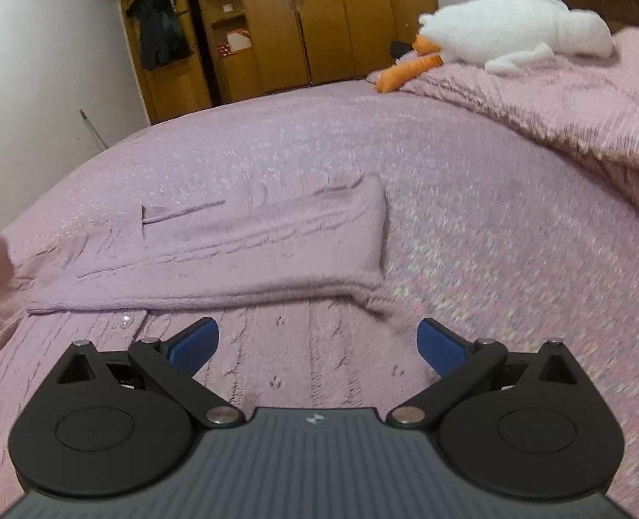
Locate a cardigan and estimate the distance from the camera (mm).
(276,245), 259 millimetres
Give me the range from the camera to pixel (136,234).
Close to 337 millimetres.
